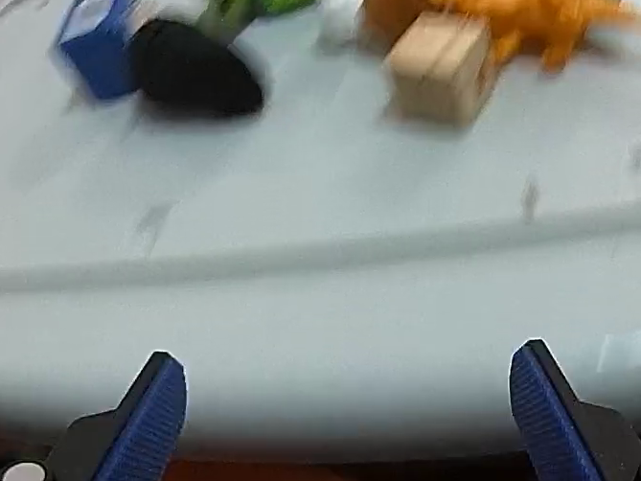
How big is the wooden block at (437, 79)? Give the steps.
Real size ≈ 5.0 cm
Edge pixels: (429, 122), (451, 15)
Apparent size = √((451 - 429)² + (122 - 15)²) = 109 px
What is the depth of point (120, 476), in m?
0.076
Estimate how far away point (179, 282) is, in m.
0.242
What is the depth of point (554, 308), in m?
0.192
